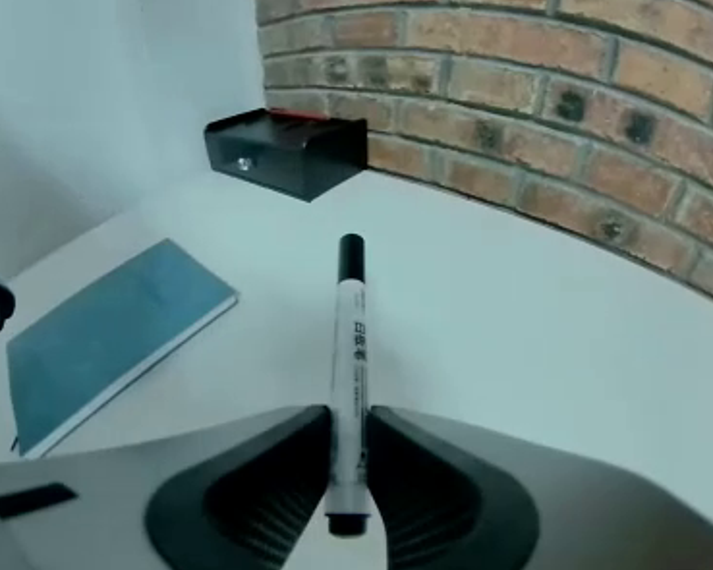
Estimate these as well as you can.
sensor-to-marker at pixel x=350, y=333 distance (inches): 5.3
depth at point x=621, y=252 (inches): 11.4
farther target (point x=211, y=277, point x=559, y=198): point x=559, y=198
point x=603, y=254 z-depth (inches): 11.5
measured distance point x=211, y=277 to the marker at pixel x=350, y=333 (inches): 7.1
